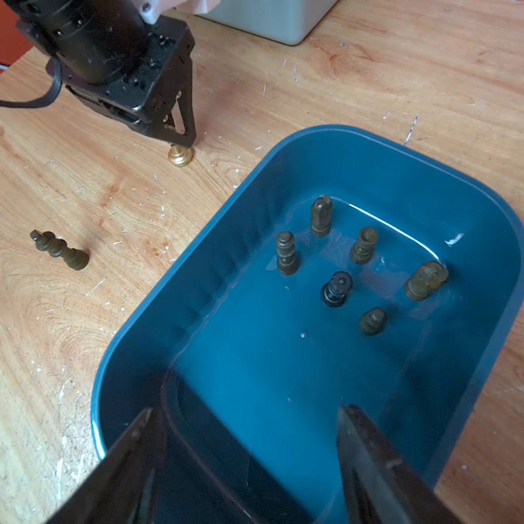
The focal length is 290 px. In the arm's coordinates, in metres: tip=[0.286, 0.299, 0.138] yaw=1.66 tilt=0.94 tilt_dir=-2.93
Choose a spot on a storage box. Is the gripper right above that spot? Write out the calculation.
Storage box: at (474, 199)
Spot straight below the gripper: (280, 417)
Error right in the image ≈ 0.129 m
Error up in the image ≈ 0.113 m
Image right, in the arm's axes = (cos(yaw), sin(yaw)) = (cos(1.66), sin(1.66)) = (-0.089, 0.996)
Image up, in the arm's axes = (-sin(yaw), cos(yaw)) = (-0.996, -0.089)
Move = error right × image right + error up × image up = 0.129 × (-0.089, 0.996) + 0.113 × (-0.996, -0.089) = (-0.124, 0.118) m
Goal = tip + move = (0.286, 0.299) + (-0.124, 0.118) = (0.162, 0.417) m
Length of the move = √((-0.124)² + 0.118²) = 0.171 m
Lined up (within 0.02 m)? 0.171 ≥ 0.02, so no
